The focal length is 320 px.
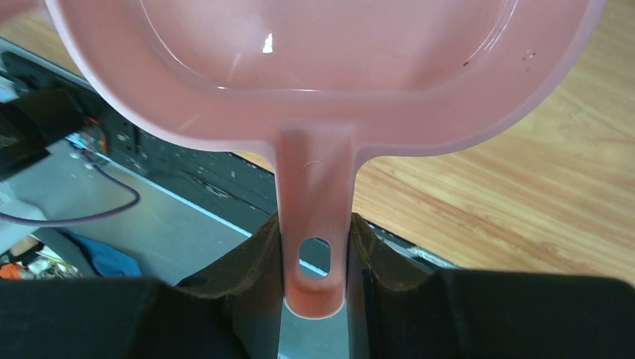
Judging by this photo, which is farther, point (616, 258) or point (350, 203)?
point (616, 258)

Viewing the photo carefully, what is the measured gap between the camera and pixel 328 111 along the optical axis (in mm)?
107

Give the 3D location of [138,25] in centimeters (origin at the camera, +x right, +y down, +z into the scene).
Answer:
(-5.7, -5.0, 10.3)

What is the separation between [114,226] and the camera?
0.591m

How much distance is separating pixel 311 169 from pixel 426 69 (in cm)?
5.3

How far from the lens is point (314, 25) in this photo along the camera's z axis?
107 mm

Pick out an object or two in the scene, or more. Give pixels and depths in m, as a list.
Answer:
- dustpan (323, 75): 0.113 m

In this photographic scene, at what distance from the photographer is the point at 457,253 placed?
1.106 feet

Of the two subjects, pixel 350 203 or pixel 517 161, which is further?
pixel 517 161

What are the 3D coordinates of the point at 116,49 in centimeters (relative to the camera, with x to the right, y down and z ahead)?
(-6.0, -3.9, 9.6)

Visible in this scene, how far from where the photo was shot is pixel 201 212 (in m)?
0.459

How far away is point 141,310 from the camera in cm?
3.2

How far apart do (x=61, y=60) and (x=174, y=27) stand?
0.387 metres

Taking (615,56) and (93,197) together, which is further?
(93,197)

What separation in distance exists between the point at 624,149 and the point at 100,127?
1.762 ft

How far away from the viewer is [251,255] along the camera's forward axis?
0.090 m

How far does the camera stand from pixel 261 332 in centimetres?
7.5

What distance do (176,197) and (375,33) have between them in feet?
1.380
